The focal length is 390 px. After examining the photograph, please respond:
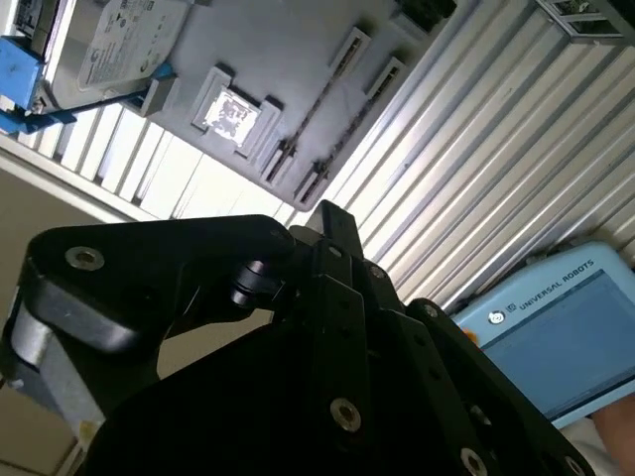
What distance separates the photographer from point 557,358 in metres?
0.429

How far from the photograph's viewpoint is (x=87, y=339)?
2.60 inches

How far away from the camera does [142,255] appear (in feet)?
0.264

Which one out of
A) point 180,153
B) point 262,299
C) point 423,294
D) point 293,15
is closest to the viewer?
point 262,299

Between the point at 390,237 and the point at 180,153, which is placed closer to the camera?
the point at 180,153

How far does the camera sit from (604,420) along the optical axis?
0.596 metres

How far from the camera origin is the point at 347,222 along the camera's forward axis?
14.9cm

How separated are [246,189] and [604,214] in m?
0.351

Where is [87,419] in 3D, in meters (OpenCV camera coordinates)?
(-0.036, 0.029, 0.062)

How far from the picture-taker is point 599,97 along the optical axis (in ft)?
1.083

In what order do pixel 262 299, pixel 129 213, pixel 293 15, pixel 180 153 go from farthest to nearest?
pixel 129 213 > pixel 180 153 > pixel 293 15 > pixel 262 299

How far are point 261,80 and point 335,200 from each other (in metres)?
0.128

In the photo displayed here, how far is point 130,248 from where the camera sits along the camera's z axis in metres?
0.081

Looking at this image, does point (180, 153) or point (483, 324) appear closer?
point (180, 153)

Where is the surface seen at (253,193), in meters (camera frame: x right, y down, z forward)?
(-0.061, -0.042, 0.380)

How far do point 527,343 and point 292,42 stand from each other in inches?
15.04

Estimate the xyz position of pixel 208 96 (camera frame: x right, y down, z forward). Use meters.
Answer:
(-0.089, -0.116, 0.322)

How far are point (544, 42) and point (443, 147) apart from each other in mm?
110

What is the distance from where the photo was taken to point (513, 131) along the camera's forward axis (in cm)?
34.5

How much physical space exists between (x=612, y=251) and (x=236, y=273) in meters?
0.403

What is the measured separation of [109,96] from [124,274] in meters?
0.235

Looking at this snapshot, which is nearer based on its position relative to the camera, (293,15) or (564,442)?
(564,442)

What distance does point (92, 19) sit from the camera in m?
0.194
